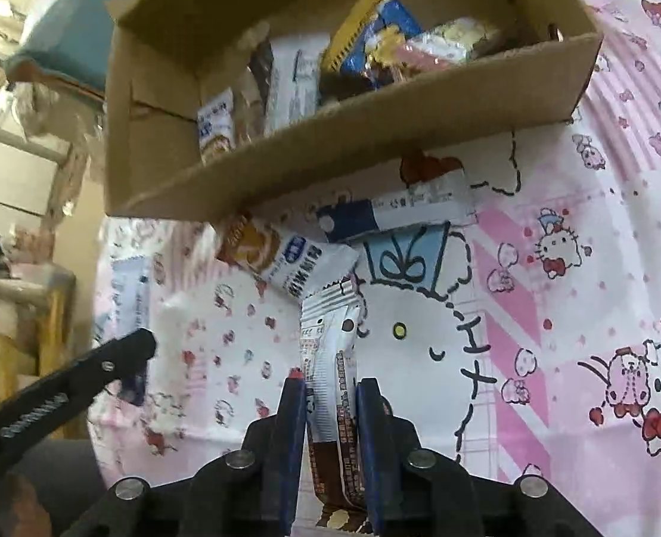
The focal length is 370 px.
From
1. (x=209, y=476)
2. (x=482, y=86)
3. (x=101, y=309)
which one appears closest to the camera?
(x=209, y=476)

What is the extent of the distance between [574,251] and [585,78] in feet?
0.284

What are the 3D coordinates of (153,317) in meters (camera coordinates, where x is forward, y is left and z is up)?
(0.296, 0.156, -0.042)

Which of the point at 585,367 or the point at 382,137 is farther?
the point at 382,137

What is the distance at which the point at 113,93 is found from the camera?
21.9cm

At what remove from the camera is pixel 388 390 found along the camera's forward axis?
0.186 m

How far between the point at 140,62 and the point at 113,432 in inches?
13.38

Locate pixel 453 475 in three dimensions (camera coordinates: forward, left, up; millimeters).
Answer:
(67, -27, -44)

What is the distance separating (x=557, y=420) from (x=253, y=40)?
0.339 metres

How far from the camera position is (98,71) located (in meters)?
0.476

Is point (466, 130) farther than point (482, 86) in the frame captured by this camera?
Yes

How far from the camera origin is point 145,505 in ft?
0.190

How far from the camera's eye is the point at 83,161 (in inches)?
74.92

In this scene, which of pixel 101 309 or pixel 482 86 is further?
pixel 101 309

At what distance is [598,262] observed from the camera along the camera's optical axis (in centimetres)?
14.6

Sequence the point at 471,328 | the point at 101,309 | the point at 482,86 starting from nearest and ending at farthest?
the point at 482,86 → the point at 471,328 → the point at 101,309

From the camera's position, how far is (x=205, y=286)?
27.3 cm

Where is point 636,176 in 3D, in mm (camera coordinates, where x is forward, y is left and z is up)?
(140, -161, 53)

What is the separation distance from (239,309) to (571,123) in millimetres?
250

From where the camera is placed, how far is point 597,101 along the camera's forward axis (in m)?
0.160

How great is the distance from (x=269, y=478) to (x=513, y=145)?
8.18 inches

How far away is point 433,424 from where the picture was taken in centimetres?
16.8

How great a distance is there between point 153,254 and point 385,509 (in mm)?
313
